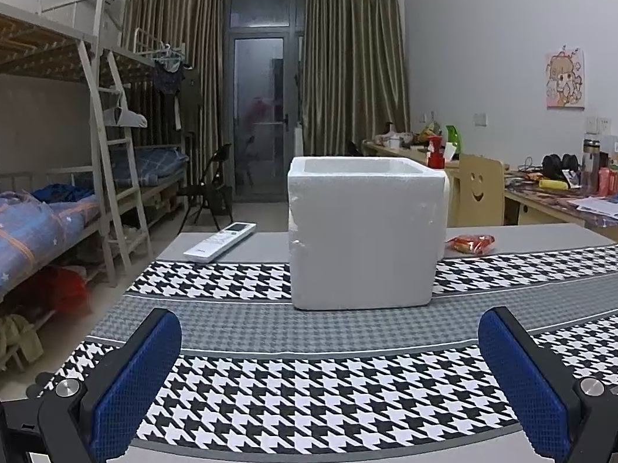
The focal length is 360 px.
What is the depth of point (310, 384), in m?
0.285
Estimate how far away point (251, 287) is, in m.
0.472
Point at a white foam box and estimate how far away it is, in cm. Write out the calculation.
Position in the image: (366, 227)
Opposite edges: (288, 233), (445, 233)
Apparent span = 445 - 288 = 157 px
Physical span ≈ 17.7 cm
Distance from the camera = focal length × physical span / apparent span = 360 × 17.7 / 157 = 40.6 cm
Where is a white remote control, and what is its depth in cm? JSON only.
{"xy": [223, 240], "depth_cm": 59.6}
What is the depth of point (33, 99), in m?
2.096
